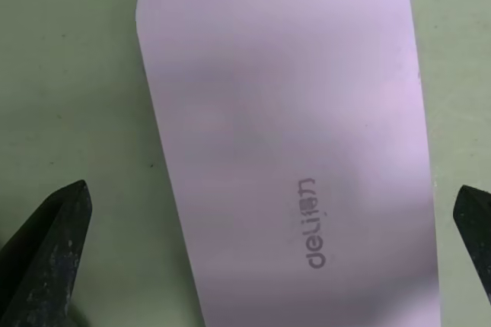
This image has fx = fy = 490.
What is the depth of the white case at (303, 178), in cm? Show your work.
Physical size ≈ 6.0 cm
Endpoints: (175, 201), (428, 156)
Size in pixels = √((428 − 175)² + (201 − 156)²) = 257 px
Depth = focal length × physical size ÷ size in pixels = 490 × 6.0 ÷ 257 = 11.4 cm
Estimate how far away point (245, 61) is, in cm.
10.9
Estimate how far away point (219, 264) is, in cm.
11.9
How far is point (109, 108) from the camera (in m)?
0.138
